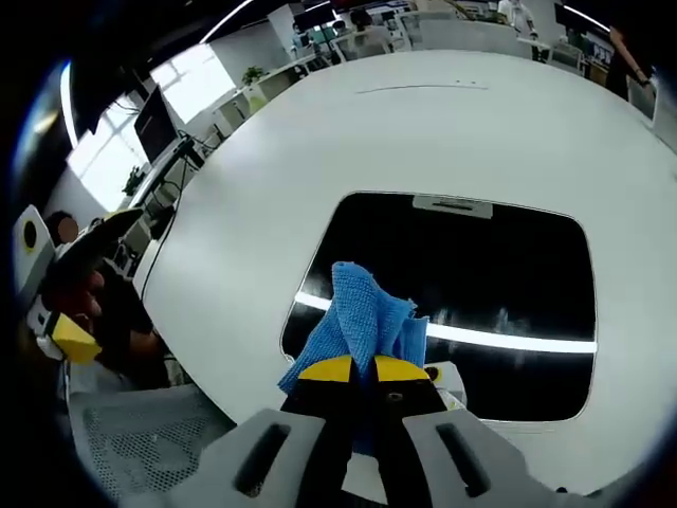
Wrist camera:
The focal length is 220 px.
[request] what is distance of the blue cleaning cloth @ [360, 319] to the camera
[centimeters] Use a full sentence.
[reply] From where the picture was taken, the blue cleaning cloth @ [360, 319] is about 10.8 centimeters away.
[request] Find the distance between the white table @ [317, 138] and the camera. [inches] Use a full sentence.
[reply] Measured from the camera, the white table @ [317, 138] is 12.5 inches away.
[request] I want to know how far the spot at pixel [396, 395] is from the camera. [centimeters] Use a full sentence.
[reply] From where the picture was taken, the spot at pixel [396, 395] is about 7.3 centimeters away.
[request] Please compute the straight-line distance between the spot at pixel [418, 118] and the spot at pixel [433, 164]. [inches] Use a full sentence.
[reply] The spot at pixel [433, 164] lies at a distance from the spot at pixel [418, 118] of about 4.8 inches.
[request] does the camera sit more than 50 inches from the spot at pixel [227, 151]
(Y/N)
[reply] N
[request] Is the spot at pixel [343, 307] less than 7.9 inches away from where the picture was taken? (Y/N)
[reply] Y
